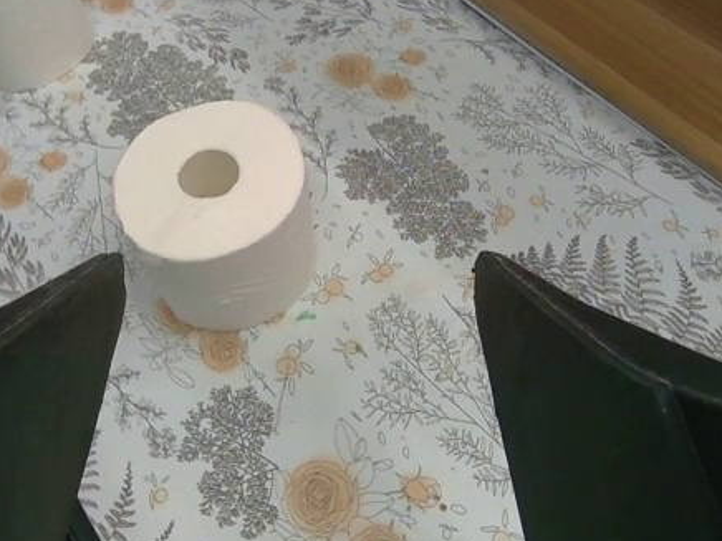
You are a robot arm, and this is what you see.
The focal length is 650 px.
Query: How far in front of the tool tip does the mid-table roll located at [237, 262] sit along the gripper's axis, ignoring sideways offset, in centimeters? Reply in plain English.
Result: Measured along the approach axis, the fingertips are short of the mid-table roll located at [237, 262] by 11.0 cm.
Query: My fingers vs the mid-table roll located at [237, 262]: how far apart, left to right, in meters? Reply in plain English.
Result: With respect to the gripper tips, the lateral displacement of the mid-table roll located at [237, 262] is 0.034 m left.
